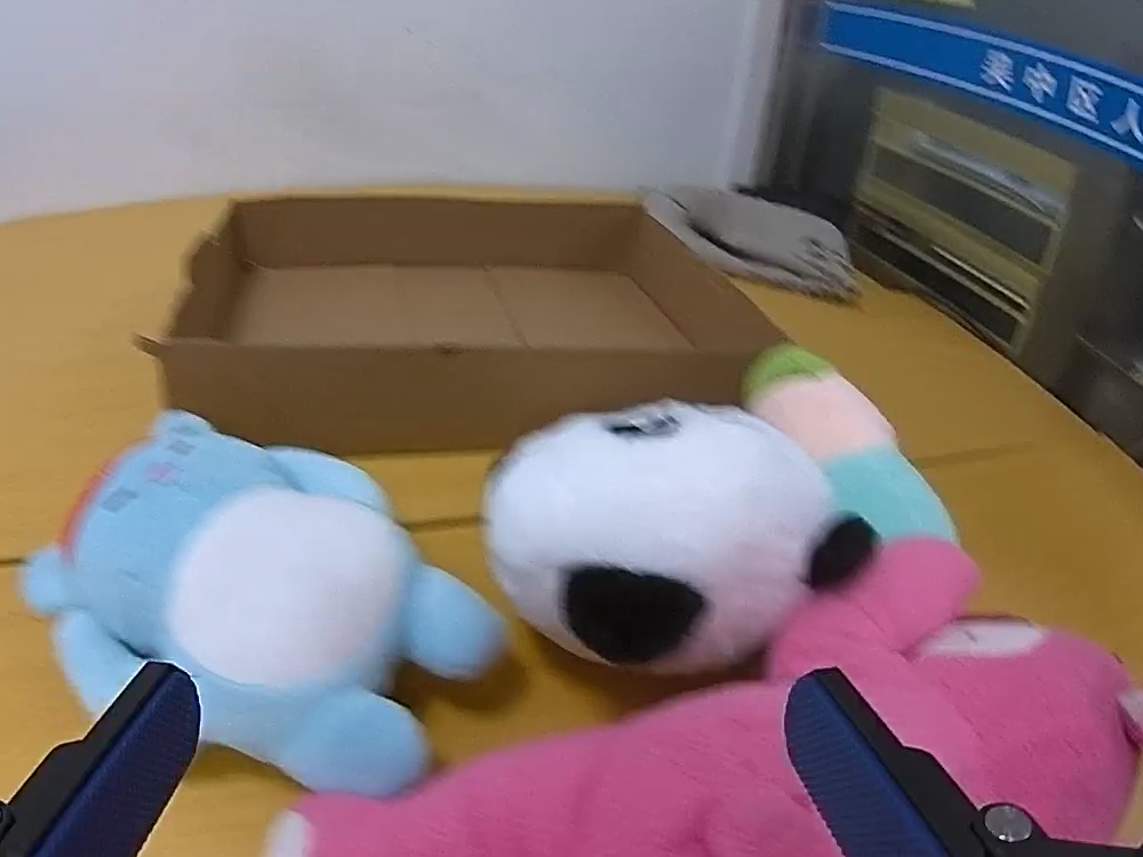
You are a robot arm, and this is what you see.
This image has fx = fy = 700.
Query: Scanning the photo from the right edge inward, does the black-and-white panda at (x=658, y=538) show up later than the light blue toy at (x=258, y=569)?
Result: No
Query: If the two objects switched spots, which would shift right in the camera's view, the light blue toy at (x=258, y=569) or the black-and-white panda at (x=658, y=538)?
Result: The light blue toy
